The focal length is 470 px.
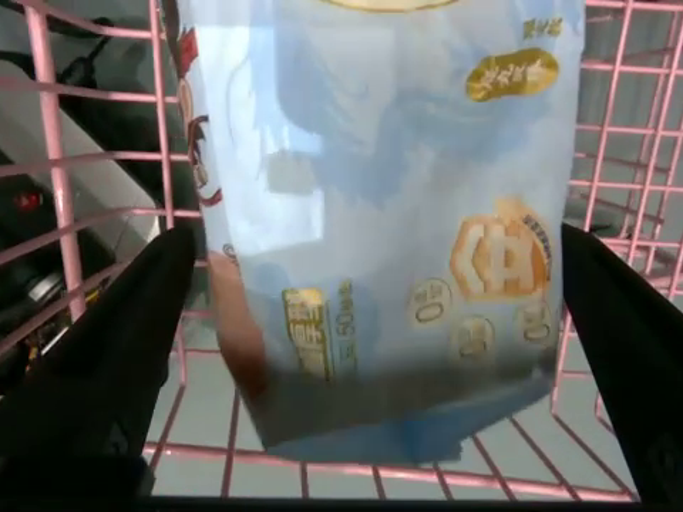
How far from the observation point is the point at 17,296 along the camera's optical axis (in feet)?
1.99

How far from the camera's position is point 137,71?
69.5cm

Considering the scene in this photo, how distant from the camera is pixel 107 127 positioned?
633 millimetres

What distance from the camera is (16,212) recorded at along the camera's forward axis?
0.58 m

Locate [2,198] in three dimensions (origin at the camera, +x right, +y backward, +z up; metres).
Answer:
(-0.422, -0.575, 0.071)

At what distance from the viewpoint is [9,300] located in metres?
0.60

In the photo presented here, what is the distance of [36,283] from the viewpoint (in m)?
0.62

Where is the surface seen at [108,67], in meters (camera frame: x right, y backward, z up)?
(-0.338, -0.675, 0.273)

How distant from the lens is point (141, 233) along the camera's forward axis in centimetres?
55.1

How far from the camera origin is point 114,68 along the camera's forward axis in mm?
680

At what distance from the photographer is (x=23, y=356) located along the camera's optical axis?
718 millimetres
